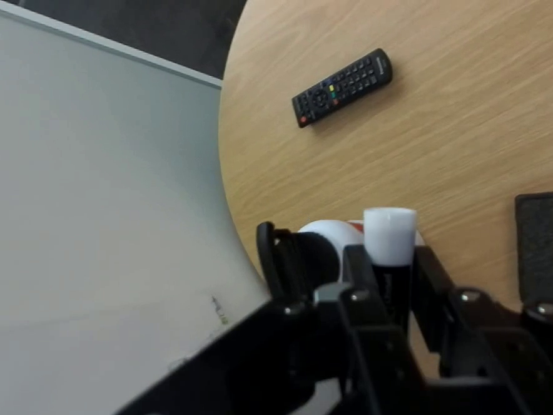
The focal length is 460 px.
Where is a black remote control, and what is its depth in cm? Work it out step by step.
Location: (365, 76)
Edge pixels: (294, 112), (389, 62)
Size in pixels = sqrt((389 - 294)^2 + (112 - 62)^2) = 107 px
Physical size ≈ 15.8 cm
Distance from the camera = focal length * physical size / size in pixels = 460 * 15.8 / 107 = 67.9 cm
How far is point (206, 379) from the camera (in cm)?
9.4
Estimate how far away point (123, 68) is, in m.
1.024
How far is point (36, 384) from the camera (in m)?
0.415
